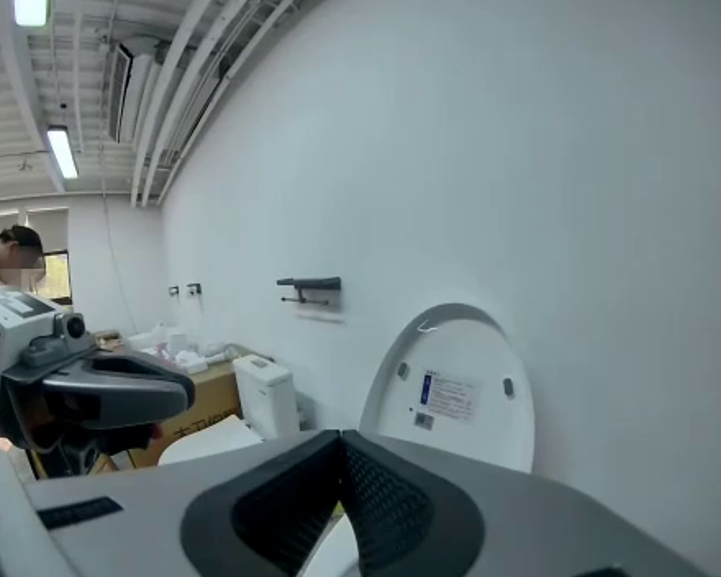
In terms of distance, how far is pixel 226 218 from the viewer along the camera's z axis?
5.234 ft

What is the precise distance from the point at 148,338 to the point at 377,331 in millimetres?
3659

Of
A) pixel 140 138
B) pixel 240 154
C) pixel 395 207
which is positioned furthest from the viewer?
pixel 140 138

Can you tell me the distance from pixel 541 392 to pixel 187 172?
11.068ft

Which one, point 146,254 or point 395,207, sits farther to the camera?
point 146,254

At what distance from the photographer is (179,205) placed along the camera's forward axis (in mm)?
2581

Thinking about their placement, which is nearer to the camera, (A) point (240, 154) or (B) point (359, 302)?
(B) point (359, 302)

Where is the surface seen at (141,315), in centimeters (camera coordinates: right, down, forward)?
(-372.5, 39.6, 332.6)

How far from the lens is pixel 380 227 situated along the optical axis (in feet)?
2.64

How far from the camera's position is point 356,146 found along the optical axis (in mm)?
842

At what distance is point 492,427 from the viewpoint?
49.1cm

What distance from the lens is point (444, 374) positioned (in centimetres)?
58.2

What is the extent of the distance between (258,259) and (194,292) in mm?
1458

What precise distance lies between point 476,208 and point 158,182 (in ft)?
14.25

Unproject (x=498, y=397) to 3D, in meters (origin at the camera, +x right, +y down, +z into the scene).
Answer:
(0.319, 0.242, 0.496)

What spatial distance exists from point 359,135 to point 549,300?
0.79 metres

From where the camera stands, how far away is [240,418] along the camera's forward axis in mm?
1136

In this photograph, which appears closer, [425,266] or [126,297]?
[425,266]

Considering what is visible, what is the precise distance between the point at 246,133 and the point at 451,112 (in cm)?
132.4

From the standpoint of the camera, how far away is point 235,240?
1519 mm

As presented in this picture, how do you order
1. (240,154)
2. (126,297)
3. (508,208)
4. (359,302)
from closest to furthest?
1. (508,208)
2. (359,302)
3. (240,154)
4. (126,297)

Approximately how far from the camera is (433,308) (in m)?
0.60

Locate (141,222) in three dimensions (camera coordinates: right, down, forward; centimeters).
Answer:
(-378.0, -124.8, 338.3)
